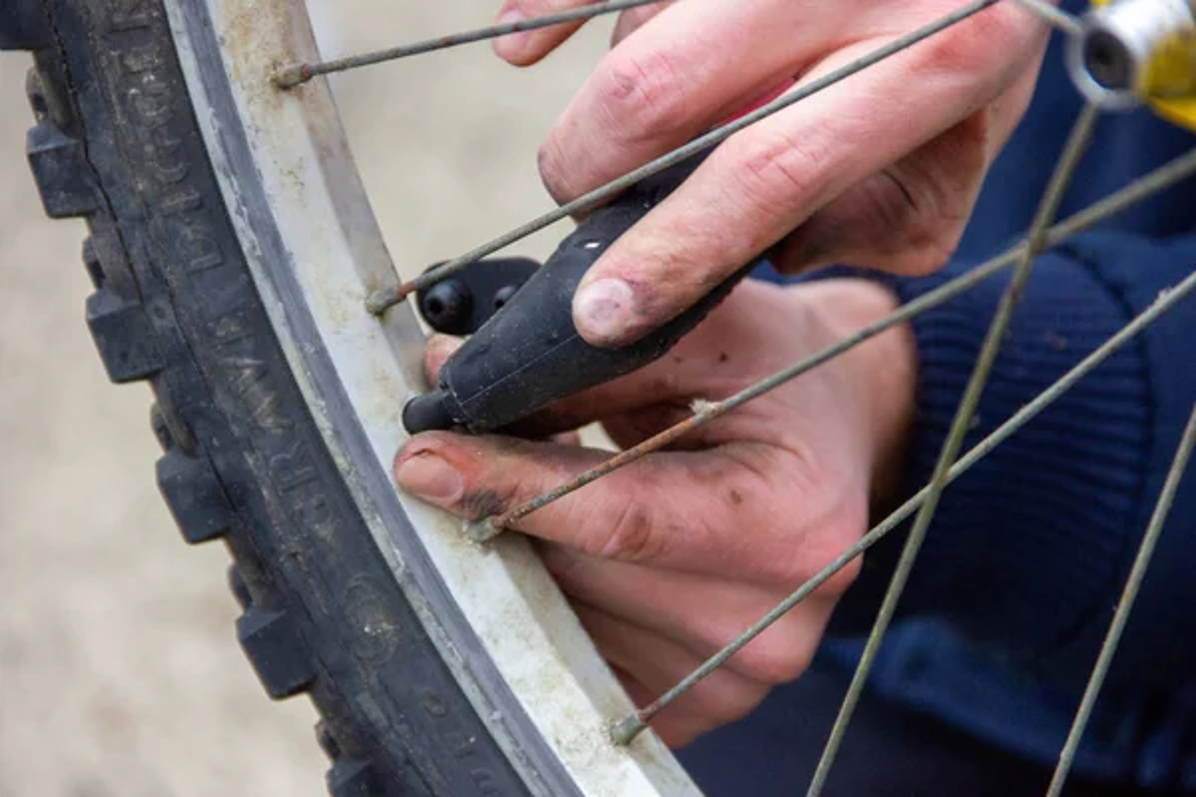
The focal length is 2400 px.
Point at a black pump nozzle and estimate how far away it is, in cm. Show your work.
Position in the image: (547, 331)
Edge pixels: (411, 431), (698, 160)
Apparent size = sqrt((698 - 411)^2 + (431 - 160)^2) = 395 px
Actual size ≈ 7.5 cm
Distance from the camera = focal length * actual size / apparent size = 2400 * 7.5 / 395 = 45.6 cm
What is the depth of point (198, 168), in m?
0.470
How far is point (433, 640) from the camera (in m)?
0.483
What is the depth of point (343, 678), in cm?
48.8
